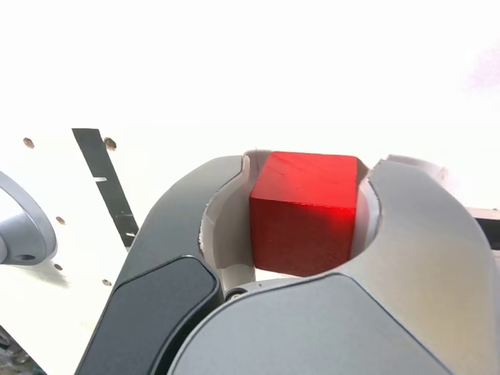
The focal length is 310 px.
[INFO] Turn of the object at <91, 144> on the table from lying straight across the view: 82 deg
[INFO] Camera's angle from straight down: 38 deg
